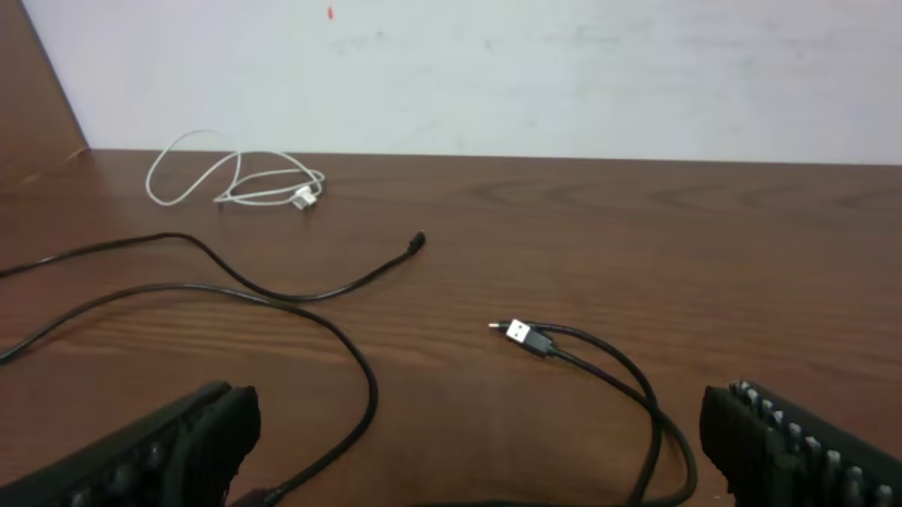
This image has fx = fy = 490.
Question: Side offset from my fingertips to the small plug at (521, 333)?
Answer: 25 millimeters right

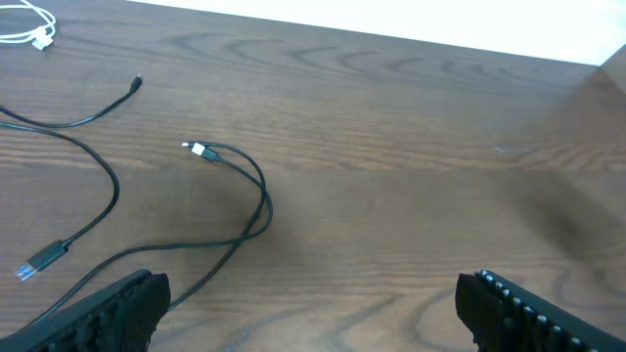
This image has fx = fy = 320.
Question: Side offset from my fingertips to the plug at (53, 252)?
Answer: 258 millimeters left

